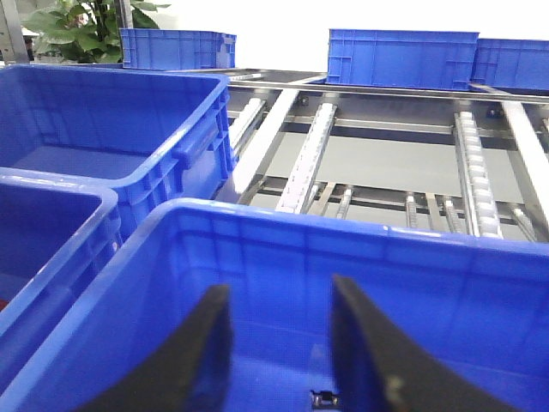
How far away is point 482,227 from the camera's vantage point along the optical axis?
2.029 ft

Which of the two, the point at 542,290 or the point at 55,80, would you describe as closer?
the point at 542,290

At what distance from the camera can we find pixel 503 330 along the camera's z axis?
1.280 ft

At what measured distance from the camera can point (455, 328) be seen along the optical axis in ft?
1.324

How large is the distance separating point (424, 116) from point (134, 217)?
0.755 meters

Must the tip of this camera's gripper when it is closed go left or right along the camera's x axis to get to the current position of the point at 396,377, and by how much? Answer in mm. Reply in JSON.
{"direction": "right", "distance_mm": 18}

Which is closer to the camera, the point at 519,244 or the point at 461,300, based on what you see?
the point at 519,244

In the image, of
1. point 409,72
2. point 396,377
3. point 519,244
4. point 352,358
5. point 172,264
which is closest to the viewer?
point 396,377

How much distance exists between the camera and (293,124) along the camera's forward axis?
1.022 m

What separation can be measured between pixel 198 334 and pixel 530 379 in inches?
17.58

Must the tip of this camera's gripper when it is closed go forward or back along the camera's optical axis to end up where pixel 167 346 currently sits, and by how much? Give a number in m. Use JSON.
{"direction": "back", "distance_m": 0.034}

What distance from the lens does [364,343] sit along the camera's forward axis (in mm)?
93

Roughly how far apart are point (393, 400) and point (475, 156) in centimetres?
81.7

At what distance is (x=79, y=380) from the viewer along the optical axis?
0.301m

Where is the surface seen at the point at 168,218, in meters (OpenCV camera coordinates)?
(-0.098, 0.021, 0.402)

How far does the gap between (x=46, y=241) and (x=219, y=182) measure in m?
0.281

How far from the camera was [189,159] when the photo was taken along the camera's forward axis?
54.0 cm

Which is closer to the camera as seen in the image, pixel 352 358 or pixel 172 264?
pixel 352 358

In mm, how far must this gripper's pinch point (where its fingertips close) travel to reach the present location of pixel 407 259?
279

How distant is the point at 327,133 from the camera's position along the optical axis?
92.0 centimetres

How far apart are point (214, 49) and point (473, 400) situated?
1.846 meters

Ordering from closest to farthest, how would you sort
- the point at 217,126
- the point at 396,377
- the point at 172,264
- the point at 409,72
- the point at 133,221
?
the point at 396,377, the point at 172,264, the point at 133,221, the point at 217,126, the point at 409,72

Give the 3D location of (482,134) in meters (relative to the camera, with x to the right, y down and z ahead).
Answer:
(0.466, -0.137, 0.942)

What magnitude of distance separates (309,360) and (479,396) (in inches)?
16.05

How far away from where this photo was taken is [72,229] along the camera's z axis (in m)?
0.470

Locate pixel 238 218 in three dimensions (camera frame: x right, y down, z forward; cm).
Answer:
(-3.1, 2.1, 39.4)

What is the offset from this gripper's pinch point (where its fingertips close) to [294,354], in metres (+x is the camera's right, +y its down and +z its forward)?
(0.022, 0.137, 0.334)
